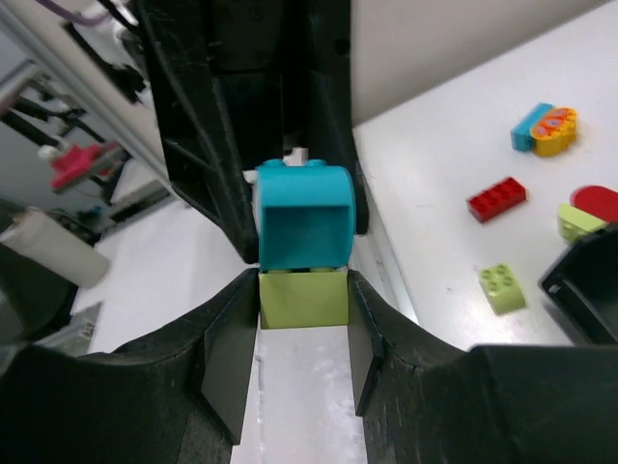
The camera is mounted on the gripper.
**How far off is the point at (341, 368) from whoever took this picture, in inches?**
17.3 inches

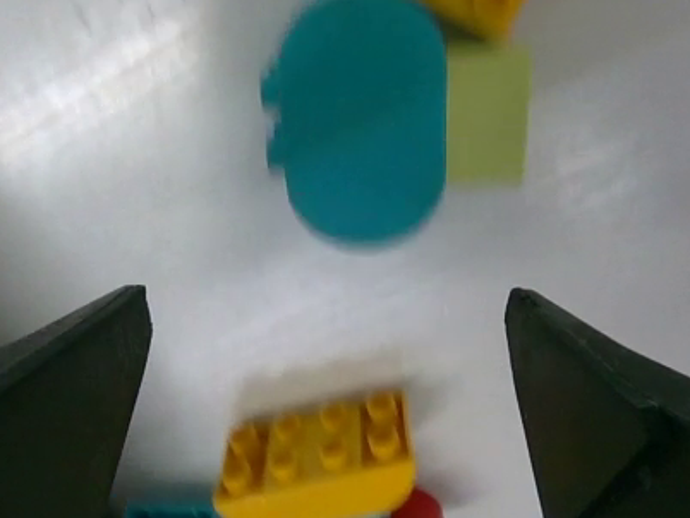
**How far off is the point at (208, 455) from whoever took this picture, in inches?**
9.5 inches

